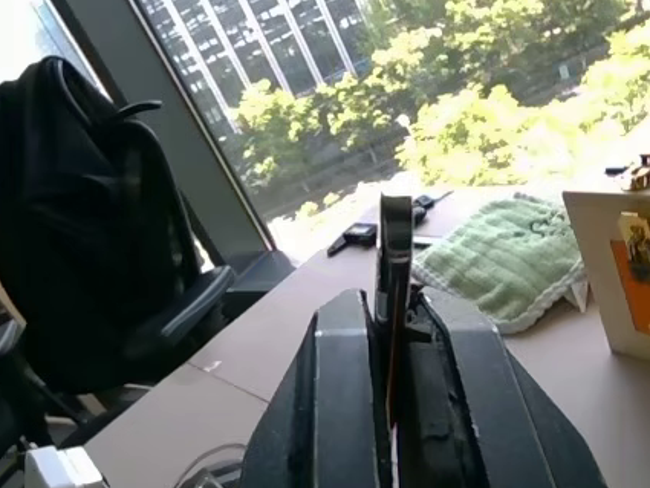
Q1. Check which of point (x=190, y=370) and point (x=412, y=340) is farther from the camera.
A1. Between point (x=190, y=370) and point (x=412, y=340), the one lying at greater depth is point (x=190, y=370).

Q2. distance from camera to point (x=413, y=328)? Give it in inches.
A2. The z-distance from the camera to point (x=413, y=328) is 3 in.

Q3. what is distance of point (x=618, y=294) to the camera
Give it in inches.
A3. The depth of point (x=618, y=294) is 15 in.

